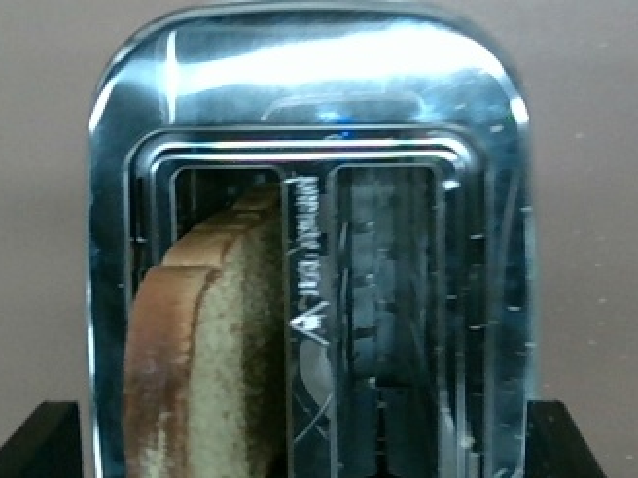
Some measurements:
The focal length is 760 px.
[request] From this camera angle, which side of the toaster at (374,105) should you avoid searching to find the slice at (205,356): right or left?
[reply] Right
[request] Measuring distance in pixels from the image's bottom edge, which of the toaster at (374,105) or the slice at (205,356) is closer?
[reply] The slice
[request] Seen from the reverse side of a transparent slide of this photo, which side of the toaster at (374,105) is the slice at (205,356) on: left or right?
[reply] Right
